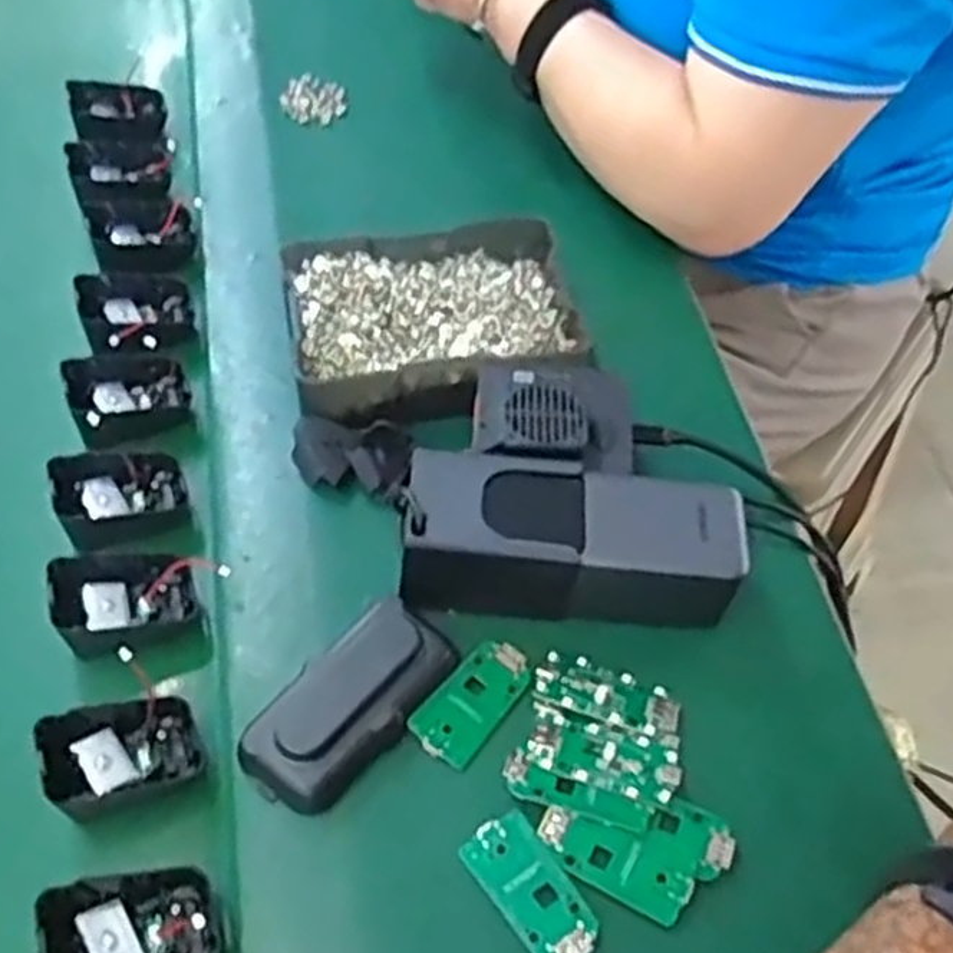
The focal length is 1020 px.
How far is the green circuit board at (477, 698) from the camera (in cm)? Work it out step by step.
Opposite edges: (517, 648), (428, 755)
Physical size ≈ 6.4 cm
Apparent size = √((517 - 428)² + (755 - 648)²) = 139 px
Distance = focal length · physical size / apparent size = 1020 · 6.4 / 139 = 47.0 cm
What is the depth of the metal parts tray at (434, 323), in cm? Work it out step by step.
Opposite edges: (291, 342), (578, 313)
Physical size ≈ 16.5 cm
Apparent size = √((578 - 291)² + (342 - 313)²) = 288 px
Distance = focal length · physical size / apparent size = 1020 · 16.5 / 288 = 58.4 cm
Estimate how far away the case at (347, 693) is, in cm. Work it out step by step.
Opposite edges: (265, 791), (430, 625)
Physical size ≈ 10.6 cm
Apparent size = √((430 - 265)² + (791 - 625)²) = 234 px
Distance = focal length · physical size / apparent size = 1020 · 10.6 / 234 = 46.2 cm
